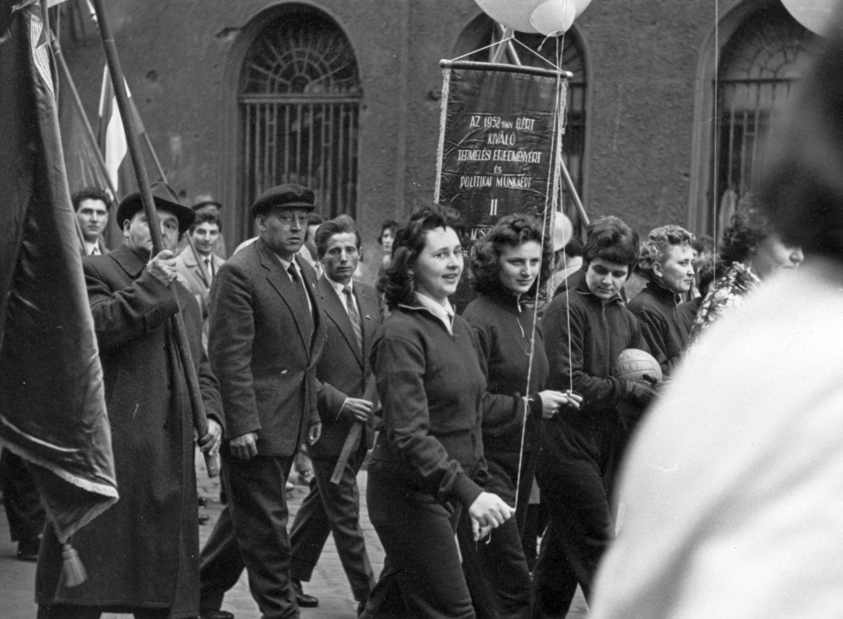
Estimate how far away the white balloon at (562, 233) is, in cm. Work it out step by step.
Endpoints: (558, 211), (555, 251)
Actual size: about 29.8 cm
Apparent size = sqrt((558 - 555)^2 + (251 - 211)^2) = 40 px
Focal length: about 2270 px
Distance = focal length * actual size / apparent size = 2270 * 29.8 / 40 = 1691.2 cm
